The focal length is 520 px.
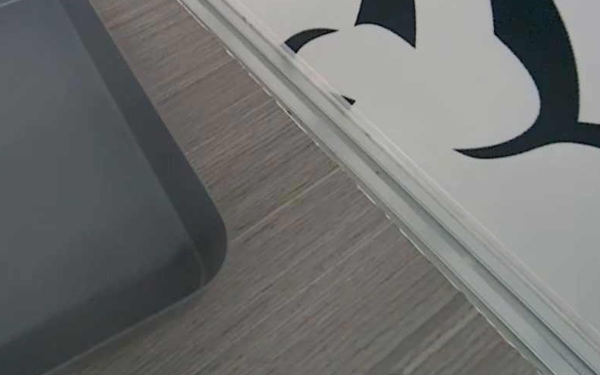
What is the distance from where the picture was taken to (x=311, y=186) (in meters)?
0.328

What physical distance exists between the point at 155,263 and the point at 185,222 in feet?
0.093

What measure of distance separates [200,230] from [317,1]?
0.187 metres

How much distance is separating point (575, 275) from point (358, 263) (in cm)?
11.6

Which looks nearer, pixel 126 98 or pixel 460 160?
pixel 126 98

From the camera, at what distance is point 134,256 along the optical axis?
10.87 inches

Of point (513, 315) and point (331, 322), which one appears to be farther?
point (513, 315)

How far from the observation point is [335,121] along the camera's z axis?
1.177 feet

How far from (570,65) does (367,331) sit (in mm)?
157

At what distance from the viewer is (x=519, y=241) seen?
339 millimetres

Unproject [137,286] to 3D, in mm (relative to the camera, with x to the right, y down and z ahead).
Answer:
(-85, 49, 270)

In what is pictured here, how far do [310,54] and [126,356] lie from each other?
0.249 metres

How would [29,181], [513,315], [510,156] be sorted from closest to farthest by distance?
[29,181], [513,315], [510,156]

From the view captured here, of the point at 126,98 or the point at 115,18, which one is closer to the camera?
the point at 126,98

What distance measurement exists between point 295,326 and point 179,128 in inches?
5.03

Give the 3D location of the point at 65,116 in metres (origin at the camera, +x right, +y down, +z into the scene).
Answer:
(-0.149, -0.041, 0.309)

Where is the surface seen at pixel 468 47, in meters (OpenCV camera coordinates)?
(0.090, -0.077, 0.333)

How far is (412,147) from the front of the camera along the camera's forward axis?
377mm

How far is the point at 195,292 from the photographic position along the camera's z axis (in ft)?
0.894

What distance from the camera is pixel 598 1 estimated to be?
11.00 inches

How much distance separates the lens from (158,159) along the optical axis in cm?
30.6

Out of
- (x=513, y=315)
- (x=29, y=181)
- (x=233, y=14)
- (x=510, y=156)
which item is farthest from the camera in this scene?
(x=233, y=14)

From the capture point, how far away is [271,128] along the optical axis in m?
0.343
